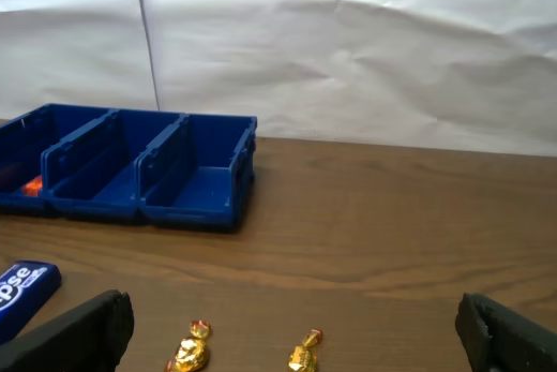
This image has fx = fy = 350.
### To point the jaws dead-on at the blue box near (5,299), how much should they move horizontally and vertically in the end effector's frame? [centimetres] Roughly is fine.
22 cm left / 13 cm down

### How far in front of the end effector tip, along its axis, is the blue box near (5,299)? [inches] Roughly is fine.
5 in

